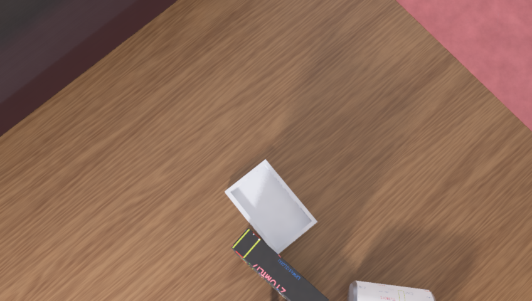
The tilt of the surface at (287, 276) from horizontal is 0°.
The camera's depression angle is 76°.
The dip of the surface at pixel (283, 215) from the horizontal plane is 0°.
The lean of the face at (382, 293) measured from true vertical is 48°.
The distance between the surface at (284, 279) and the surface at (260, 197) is 200 millimetres.
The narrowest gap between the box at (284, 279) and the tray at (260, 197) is 6 millimetres.
